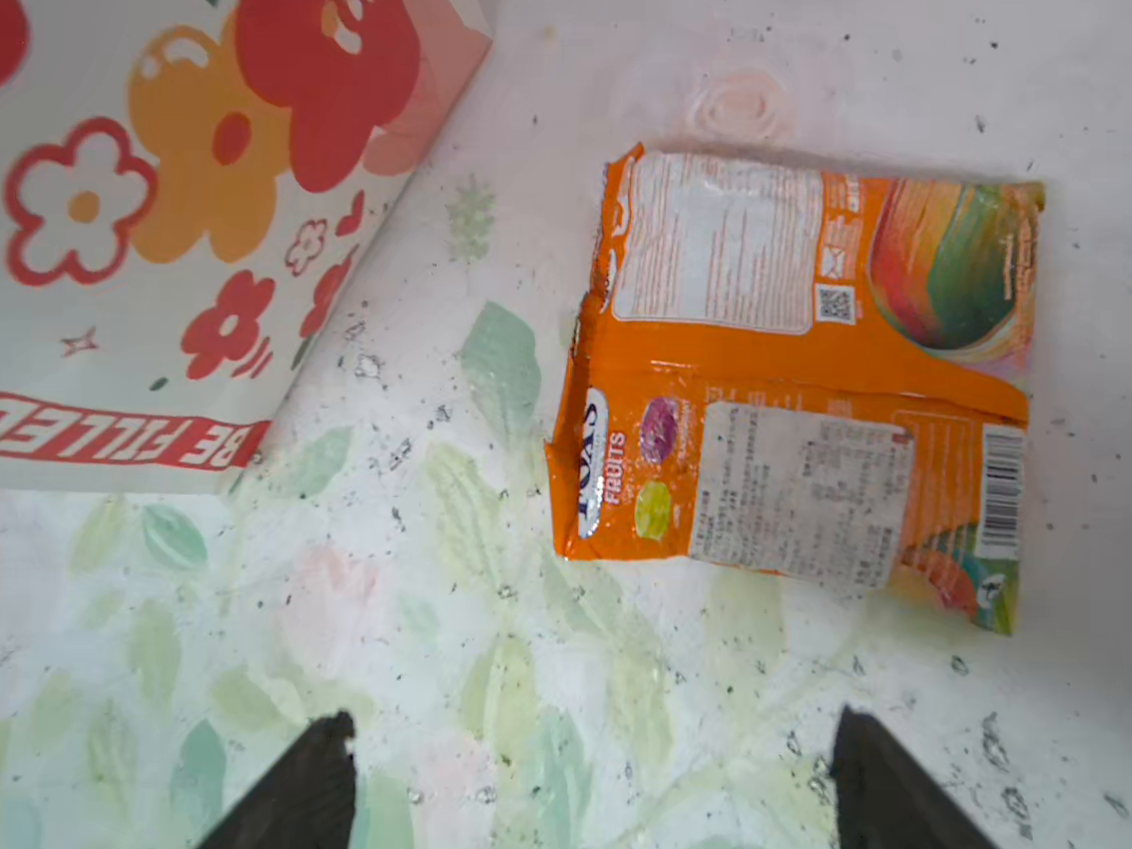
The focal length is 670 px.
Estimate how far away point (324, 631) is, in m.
0.250
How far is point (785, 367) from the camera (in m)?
0.197
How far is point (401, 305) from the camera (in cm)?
27.1
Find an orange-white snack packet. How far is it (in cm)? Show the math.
Location: (792, 419)
Opposite edges: (569, 366), (1028, 409)
Apparent size = √((1028 - 569)² + (409 - 366)²) = 461 px
True size ≈ 13.7 cm
Depth = focal length × true size / apparent size = 670 × 13.7 / 461 = 19.9 cm
